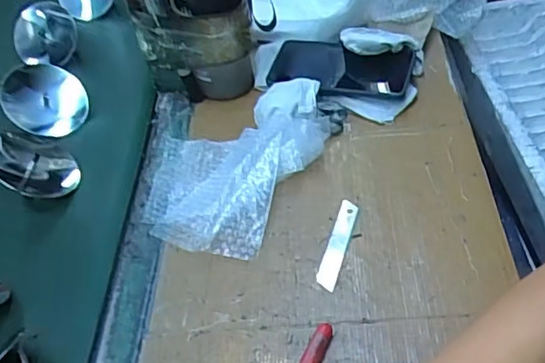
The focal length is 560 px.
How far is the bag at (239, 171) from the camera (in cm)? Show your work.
Opposite edges: (296, 79), (187, 251)
Physical size ≈ 20.7 cm
Apparent size = √((296 - 187)² + (251 - 79)²) = 204 px
Distance from the camera = focal length × physical size / apparent size = 560 × 20.7 / 204 = 56.8 cm
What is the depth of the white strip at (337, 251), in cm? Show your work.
Opposite edges: (352, 202), (323, 288)
Physical size ≈ 8.2 cm
Apparent size = √((352 - 323)² + (288 - 202)²) = 91 px
Distance from the camera = focal length × physical size / apparent size = 560 × 8.2 / 91 = 50.5 cm
